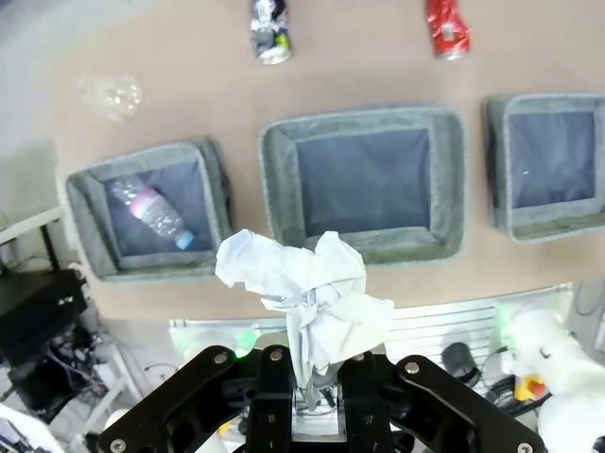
- Along the viewing direction, how far away is pixel (543, 160)? In mm, please.
- Looks like 478 millimetres.
- Along the viewing direction, how far away is the crumpled wad seen at (307, 297)? In mm, please.
- Looks like 110 millimetres.
- Along the viewing direction, how far away is pixel (494, 131)? In mm, please.
- Looks like 446 millimetres.
- Along the viewing direction, how far away is pixel (281, 168)? In mm, please.
- Looks like 528 millimetres.
- Along the viewing direction, how far away is pixel (26, 310)? In mm, please.
- Looks like 1169 millimetres.
- Along the viewing direction, how far away is pixel (474, 57)? In mm, please.
- Looks like 449 millimetres.
- Depth estimate for pixel (215, 82), please. In mm, please.
- It's 509 millimetres away.
